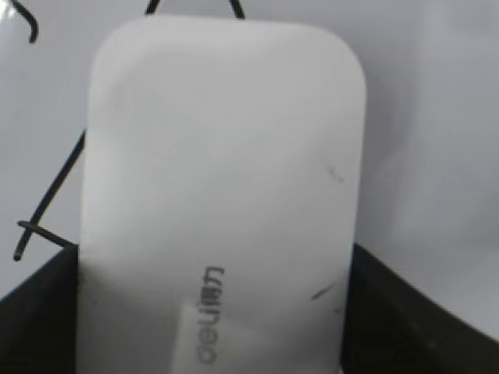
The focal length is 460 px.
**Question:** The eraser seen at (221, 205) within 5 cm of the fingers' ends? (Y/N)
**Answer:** Y

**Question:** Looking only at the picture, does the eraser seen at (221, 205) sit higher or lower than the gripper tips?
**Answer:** higher

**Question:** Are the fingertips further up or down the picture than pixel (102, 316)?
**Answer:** up

